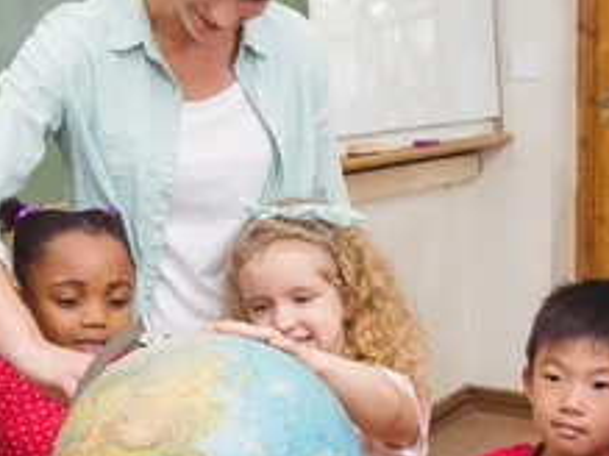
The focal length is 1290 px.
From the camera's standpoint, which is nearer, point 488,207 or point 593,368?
point 593,368

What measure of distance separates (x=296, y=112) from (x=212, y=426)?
128 centimetres

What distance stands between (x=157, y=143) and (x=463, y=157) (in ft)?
14.8

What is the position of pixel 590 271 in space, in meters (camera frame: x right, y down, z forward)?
(1.51, 0.23, 6.91)

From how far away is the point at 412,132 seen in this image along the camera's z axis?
6.21m

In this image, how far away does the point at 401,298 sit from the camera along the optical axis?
2.45 metres

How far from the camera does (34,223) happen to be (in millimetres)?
2314

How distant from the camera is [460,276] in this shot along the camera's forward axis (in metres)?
7.02

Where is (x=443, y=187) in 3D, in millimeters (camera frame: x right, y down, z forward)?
(713, -204, 6737)

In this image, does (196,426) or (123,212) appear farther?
(123,212)

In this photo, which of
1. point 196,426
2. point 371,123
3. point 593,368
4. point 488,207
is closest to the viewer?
point 196,426

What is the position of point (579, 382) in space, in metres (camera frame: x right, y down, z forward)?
(0.46, 0.26, 2.16)

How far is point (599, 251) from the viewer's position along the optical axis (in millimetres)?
6879

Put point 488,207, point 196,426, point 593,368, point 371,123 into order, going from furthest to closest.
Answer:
point 488,207, point 371,123, point 593,368, point 196,426

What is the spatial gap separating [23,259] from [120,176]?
253mm

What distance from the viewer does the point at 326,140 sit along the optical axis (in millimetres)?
2647

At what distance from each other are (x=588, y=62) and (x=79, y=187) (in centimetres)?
478

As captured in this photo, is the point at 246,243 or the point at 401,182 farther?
the point at 401,182

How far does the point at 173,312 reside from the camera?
2.50 m

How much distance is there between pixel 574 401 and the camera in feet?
7.01

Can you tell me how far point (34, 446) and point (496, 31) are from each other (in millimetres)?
5060

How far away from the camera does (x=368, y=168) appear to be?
5.81m

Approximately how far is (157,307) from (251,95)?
45cm
